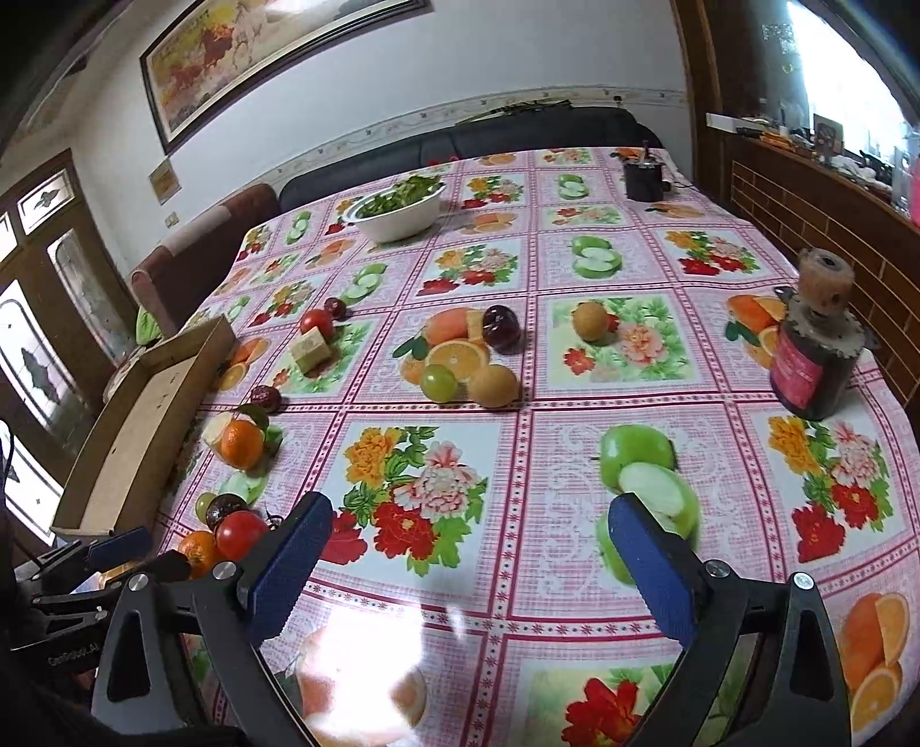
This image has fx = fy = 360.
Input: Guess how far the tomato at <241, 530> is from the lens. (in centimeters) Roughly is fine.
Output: It's about 15 centimeters away.
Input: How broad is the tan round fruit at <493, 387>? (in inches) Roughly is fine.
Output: About 1 inch.
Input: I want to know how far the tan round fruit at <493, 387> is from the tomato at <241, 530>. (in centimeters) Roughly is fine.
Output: Looks like 16 centimeters.
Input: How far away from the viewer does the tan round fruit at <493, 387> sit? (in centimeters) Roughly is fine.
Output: 20 centimeters.
